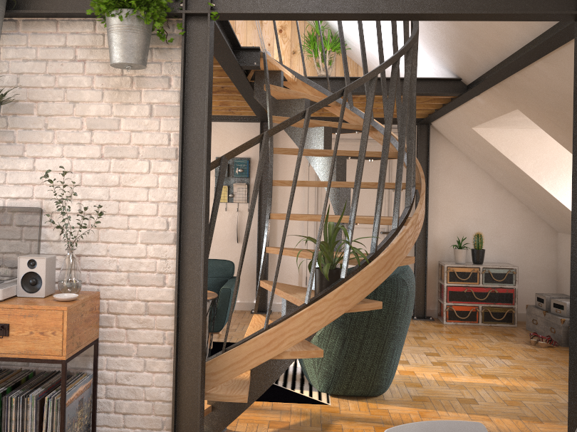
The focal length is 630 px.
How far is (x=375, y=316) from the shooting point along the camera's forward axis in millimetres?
4510

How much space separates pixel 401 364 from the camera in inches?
223

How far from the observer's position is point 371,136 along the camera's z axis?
16.5 ft

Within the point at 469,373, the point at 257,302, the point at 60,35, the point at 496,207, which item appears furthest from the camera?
the point at 496,207

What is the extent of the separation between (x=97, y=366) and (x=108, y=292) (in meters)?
0.37

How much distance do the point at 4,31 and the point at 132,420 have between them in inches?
82.5

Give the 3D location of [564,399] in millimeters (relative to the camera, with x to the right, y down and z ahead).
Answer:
(2037, 1354, 4835)

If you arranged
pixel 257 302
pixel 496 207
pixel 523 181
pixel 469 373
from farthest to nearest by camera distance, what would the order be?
pixel 496 207, pixel 523 181, pixel 469 373, pixel 257 302

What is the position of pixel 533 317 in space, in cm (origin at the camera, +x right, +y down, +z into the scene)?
(271, 111, 718)

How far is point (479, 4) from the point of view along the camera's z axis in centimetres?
303

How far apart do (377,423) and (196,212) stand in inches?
79.7

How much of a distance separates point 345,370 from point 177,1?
2.81 m

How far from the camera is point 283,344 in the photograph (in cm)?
330

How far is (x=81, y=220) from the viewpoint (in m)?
3.17

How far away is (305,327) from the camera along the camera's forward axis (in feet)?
10.9

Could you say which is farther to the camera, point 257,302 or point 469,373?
point 469,373

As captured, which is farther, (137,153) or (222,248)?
(222,248)

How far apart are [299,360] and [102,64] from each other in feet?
9.00

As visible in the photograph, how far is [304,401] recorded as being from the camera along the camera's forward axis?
456 centimetres

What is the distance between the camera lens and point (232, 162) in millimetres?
7870

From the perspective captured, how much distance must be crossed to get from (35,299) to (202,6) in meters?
1.62

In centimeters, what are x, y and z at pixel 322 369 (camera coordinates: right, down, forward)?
(24, 110, 464)

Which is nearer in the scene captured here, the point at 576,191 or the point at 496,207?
the point at 576,191
